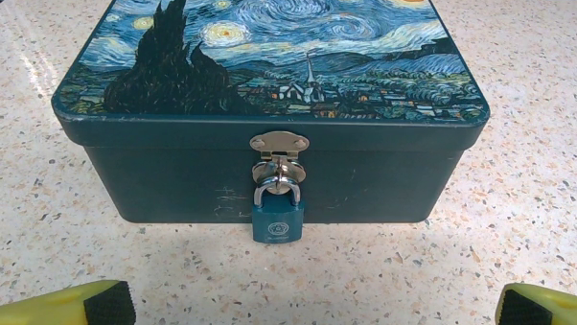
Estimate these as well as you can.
Which direction, left or right, aligns the end effector with the silvery shackle @ (276, 183)?
1: right
2: left
2

Lateral offset, tool tip to the metal hasp @ (278, 149)?
left: 1.4 cm

Forward gap along the gripper's axis between gripper tips and the metal hasp @ (278, 149)?
1: 6.8 cm
2: 12.5 cm
1

Along the line the hand is pointing, how far ahead of the fingertips does the silvery shackle @ (276, 183) lie?
1: 2.0 cm
2: 14.1 cm
3: 3.8 cm
4: 7.3 cm
4

